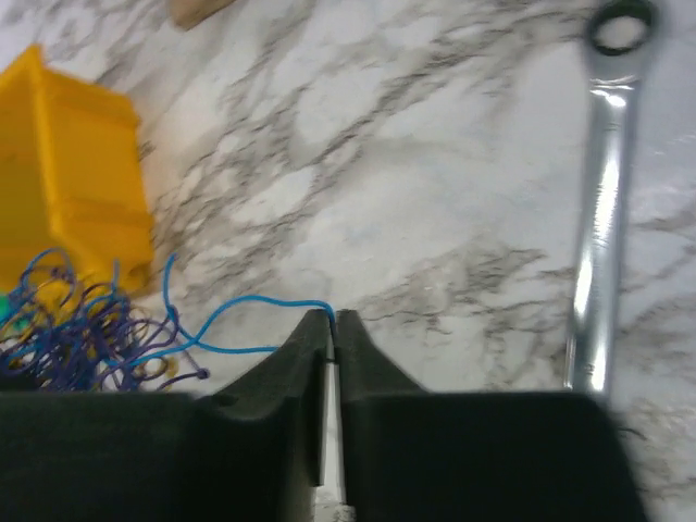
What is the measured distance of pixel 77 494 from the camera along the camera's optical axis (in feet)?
0.097

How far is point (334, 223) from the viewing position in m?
0.267

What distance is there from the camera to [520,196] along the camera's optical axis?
21.5cm

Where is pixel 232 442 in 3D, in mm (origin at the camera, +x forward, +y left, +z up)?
(41, 11, -17)

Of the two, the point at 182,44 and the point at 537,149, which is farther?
the point at 182,44

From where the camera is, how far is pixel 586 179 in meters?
0.199

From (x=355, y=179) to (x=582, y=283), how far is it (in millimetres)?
137

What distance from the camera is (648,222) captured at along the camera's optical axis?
0.619ft

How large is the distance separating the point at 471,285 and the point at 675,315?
8.9cm

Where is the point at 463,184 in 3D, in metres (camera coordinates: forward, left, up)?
(0.229, -0.061, 0.042)

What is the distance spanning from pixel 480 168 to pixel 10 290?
1.189 ft

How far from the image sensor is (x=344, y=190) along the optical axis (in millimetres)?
264

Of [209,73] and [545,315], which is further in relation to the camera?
[209,73]

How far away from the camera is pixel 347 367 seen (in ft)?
0.299

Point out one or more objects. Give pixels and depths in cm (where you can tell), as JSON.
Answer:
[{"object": "single blue strand", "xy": [266, 299]}, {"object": "long steel ratchet wrench", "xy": [600, 216], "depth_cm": 19.4}]

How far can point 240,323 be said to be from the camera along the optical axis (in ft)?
0.988

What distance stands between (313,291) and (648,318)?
0.584ft

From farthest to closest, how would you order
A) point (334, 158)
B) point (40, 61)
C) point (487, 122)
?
point (40, 61) > point (334, 158) > point (487, 122)
